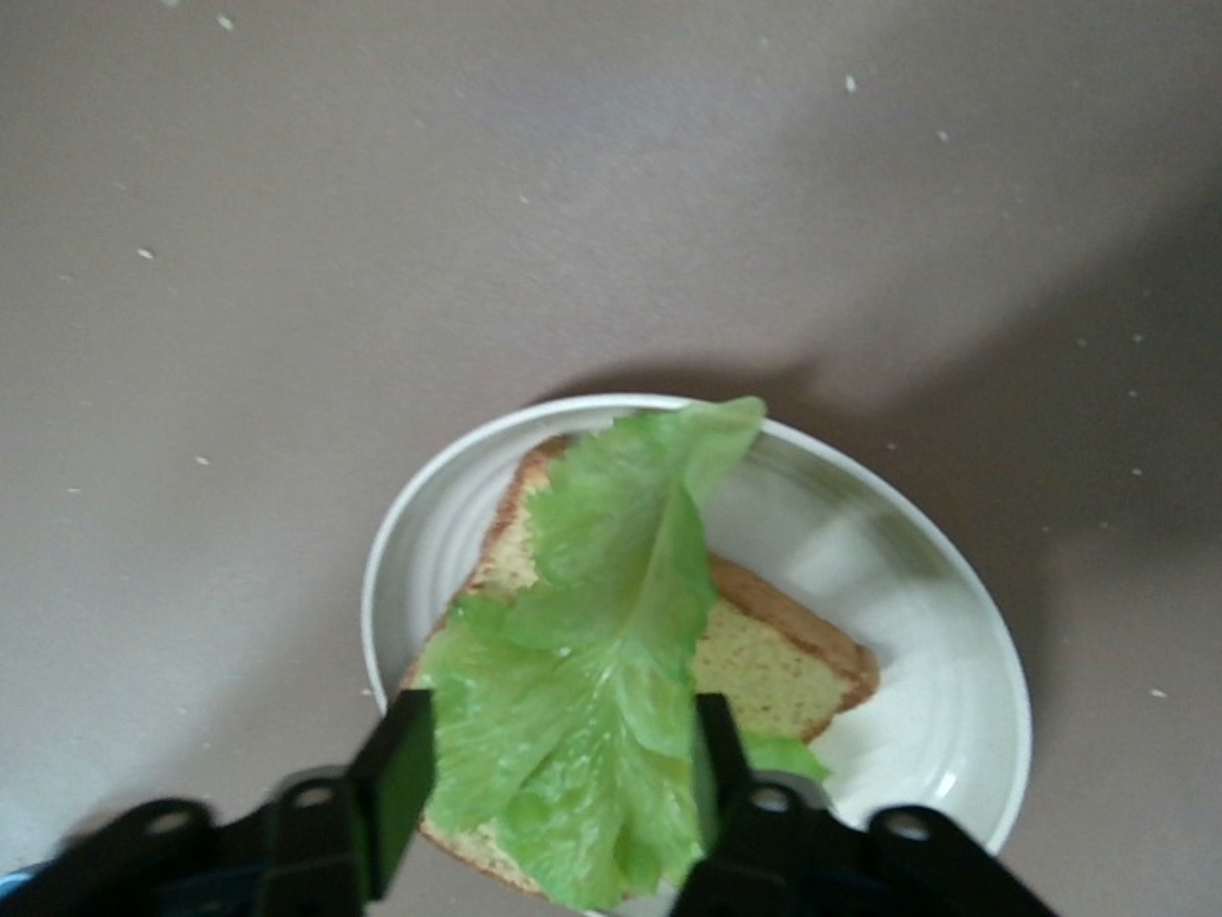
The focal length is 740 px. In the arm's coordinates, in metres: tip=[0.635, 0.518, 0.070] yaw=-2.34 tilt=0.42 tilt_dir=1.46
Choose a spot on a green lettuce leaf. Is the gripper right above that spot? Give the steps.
Green lettuce leaf: at (590, 667)
Where the gripper would land: (612, 652)
Gap right in the image ≈ -0.006 m
Gap up in the image ≈ -0.008 m
Image right, in the arm's axes = (cos(yaw), sin(yaw)) = (cos(-2.34), sin(-2.34)) = (-0.696, -0.718)
Image up, in the arm's axes = (-sin(yaw), cos(yaw)) = (0.718, -0.696)
Move = gap right · image right + gap up · image up = -0.006 · (-0.696, -0.718) + (-0.008) · (0.718, -0.696) = (-0.002, 0.010) m
Target = tip + move = (0.635, 0.518) + (-0.002, 0.010) = (0.633, 0.528) m
Length of the move = √((-0.002)² + 0.010²) = 0.010 m
Lined up (within 0.02 m)? 0.010 < 0.02, so yes
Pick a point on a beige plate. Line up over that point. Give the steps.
Beige plate: at (898, 572)
Where the gripper would land: (612, 652)
Gap right in the image ≈ 0.067 m
Gap up in the image ≈ 0.017 m
Image right, in the arm's axes = (cos(yaw), sin(yaw)) = (cos(-2.34), sin(-2.34)) = (-0.696, -0.718)
Image up, in the arm's axes = (-sin(yaw), cos(yaw)) = (0.718, -0.696)
Move = gap right · image right + gap up · image up = 0.067 · (-0.696, -0.718) + 0.017 · (0.718, -0.696) = (-0.034, -0.060) m
Target = tip + move = (0.635, 0.518) + (-0.034, -0.060) = (0.601, 0.458) m
Length of the move = √((-0.034)² + (-0.060)²) = 0.069 m
Lined up already (within 0.02 m)? 0.069 ≥ 0.02, so no
